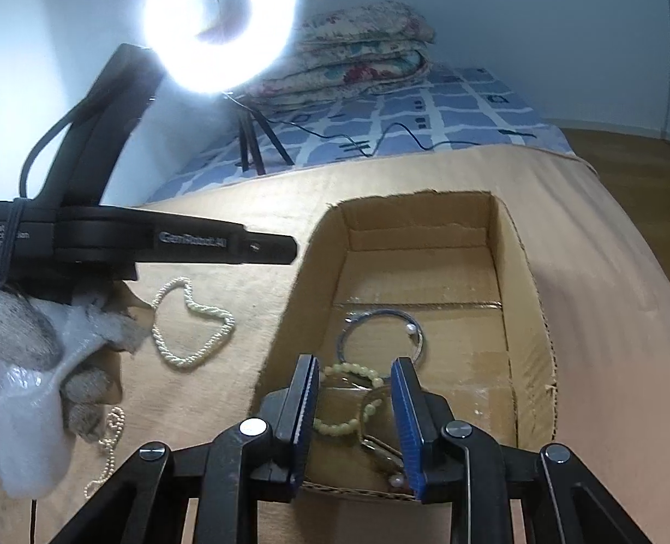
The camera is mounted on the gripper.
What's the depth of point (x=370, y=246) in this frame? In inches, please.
14 in

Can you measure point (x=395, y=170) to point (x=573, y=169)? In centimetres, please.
29 cm

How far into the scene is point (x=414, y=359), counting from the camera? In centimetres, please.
25 cm

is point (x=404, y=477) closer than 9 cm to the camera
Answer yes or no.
no

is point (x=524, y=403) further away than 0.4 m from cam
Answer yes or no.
no

